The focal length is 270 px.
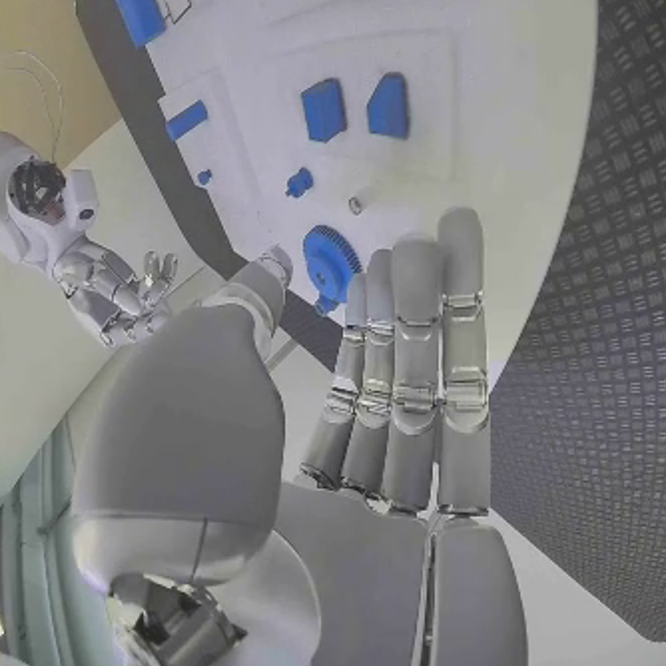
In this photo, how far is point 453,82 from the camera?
0.286ft

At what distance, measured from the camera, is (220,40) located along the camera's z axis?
5.64 inches

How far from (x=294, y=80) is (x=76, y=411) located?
2.063 meters

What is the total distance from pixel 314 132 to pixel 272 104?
6.4 cm

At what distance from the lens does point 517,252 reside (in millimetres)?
116

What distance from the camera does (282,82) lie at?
0.139 m

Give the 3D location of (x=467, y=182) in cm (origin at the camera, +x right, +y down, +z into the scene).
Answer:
(6.5, -5.6, 11.4)

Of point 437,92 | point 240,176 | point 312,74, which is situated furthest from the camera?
point 240,176

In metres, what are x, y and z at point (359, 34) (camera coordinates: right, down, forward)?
(0.017, -0.107, 0.095)

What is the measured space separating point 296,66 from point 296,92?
14mm

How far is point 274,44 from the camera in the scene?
0.407 ft

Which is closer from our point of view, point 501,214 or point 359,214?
point 501,214

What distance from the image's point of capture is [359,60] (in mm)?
102

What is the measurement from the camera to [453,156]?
10.9 cm

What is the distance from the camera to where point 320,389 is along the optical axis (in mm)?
1142

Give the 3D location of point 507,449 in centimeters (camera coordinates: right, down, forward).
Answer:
(14.0, 7.2, 18.7)

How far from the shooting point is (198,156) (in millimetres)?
258

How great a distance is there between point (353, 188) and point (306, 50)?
0.073 m

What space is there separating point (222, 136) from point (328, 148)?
12.3cm

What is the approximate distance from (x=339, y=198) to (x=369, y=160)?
4.7cm

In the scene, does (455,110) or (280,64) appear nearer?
(455,110)

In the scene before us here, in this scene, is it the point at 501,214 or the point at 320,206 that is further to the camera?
the point at 320,206

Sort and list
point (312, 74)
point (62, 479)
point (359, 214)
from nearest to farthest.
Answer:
1. point (312, 74)
2. point (359, 214)
3. point (62, 479)
